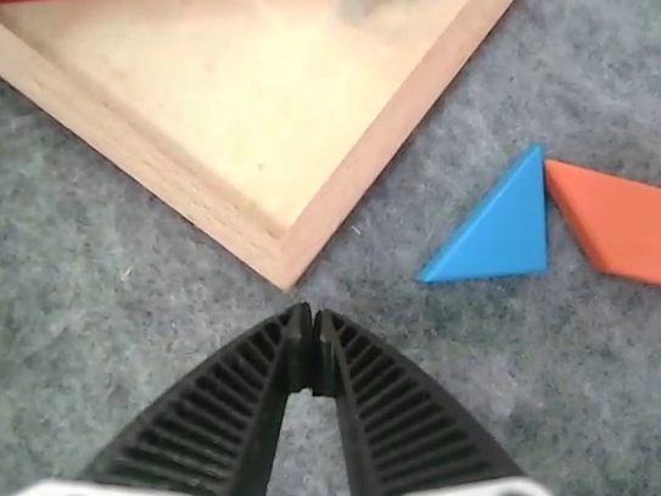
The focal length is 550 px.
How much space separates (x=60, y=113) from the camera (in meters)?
0.138

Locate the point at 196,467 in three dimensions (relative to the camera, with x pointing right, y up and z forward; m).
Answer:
(-0.019, -0.031, 0.081)

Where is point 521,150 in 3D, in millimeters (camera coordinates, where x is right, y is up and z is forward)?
(55, 28, 157)

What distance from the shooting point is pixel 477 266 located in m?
0.147

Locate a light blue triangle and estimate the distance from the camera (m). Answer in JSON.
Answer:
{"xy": [500, 237], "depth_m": 0.148}

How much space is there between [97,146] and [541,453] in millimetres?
142

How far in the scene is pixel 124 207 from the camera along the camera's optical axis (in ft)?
0.487

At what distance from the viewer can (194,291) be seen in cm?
14.9

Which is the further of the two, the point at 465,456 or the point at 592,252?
the point at 592,252

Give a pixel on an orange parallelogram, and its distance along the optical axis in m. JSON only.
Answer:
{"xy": [639, 229], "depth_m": 0.150}

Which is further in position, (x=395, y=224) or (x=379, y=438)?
(x=395, y=224)

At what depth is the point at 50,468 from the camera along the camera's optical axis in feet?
0.477

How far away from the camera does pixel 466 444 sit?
0.278ft

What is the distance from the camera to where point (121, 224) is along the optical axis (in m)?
0.148

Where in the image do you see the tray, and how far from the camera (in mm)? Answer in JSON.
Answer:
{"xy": [367, 176], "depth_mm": 145}

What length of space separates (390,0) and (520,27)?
0.129 ft

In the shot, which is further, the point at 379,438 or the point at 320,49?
the point at 320,49

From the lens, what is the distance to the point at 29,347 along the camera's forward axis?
14.6 centimetres

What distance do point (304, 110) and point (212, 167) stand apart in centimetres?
3.0

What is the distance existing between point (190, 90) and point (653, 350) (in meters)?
0.147
